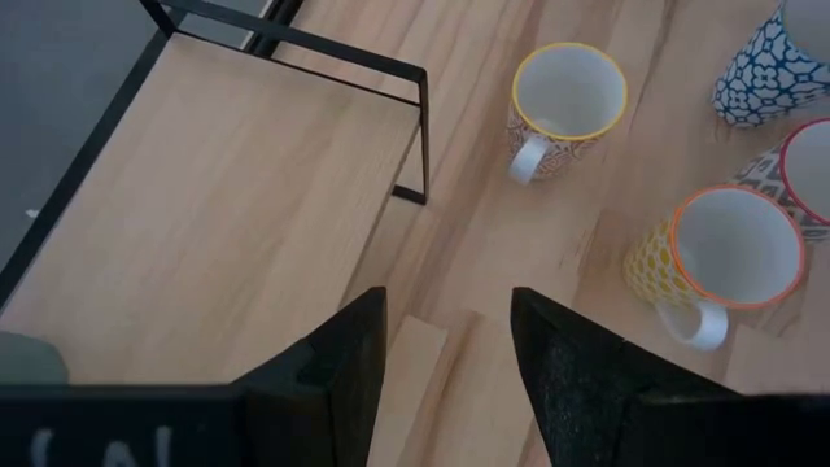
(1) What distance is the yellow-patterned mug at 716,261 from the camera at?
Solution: 30.4 centimeters
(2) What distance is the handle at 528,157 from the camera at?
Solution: 31.8 centimeters
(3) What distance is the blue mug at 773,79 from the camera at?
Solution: 34.6 centimeters
